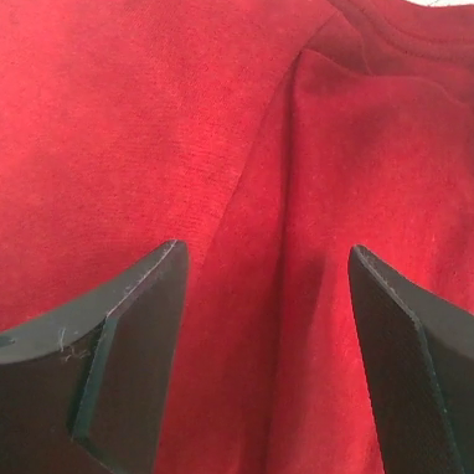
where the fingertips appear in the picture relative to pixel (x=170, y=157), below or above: below
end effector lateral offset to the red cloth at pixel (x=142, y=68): left: 40 mm
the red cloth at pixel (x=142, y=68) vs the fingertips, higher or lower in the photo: higher
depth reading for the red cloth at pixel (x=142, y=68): 160 mm
